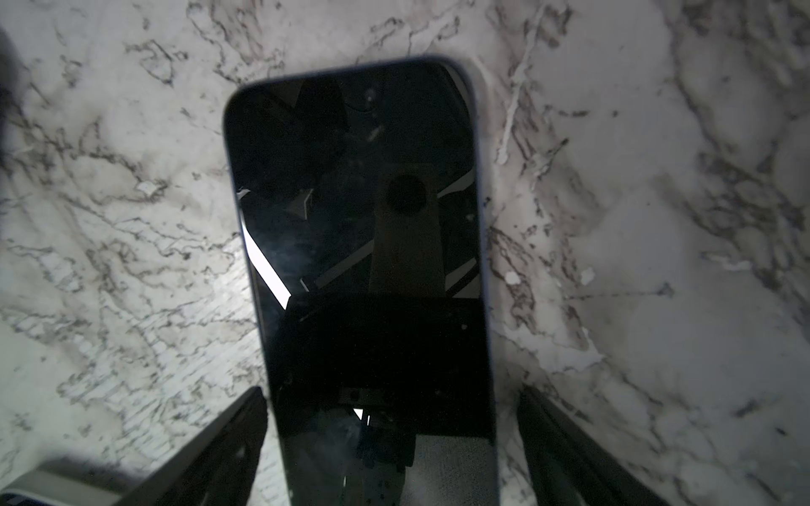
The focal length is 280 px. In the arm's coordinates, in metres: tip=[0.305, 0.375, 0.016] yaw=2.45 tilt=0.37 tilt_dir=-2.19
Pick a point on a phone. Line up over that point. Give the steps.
Phone: at (352, 148)
Where the gripper would land: (390, 405)
Error right in the image ≈ -0.009 m
Error up in the image ≈ 0.077 m
Image right, in the arm's axes = (cos(yaw), sin(yaw)) = (cos(2.45), sin(2.45)) = (-0.770, 0.638)
Image up, in the arm's axes = (-sin(yaw), cos(yaw)) = (-0.638, -0.770)
Move = error right × image right + error up × image up = -0.009 × (-0.770, 0.638) + 0.077 × (-0.638, -0.770) = (-0.042, -0.065) m
Target = tip + move = (0.305, 0.375) + (-0.042, -0.065) = (0.263, 0.310) m
Distance to move = √((-0.042)² + (-0.065)²) = 0.077 m
Already lined up (within 0.02 m)? 0.077 ≥ 0.02, so no
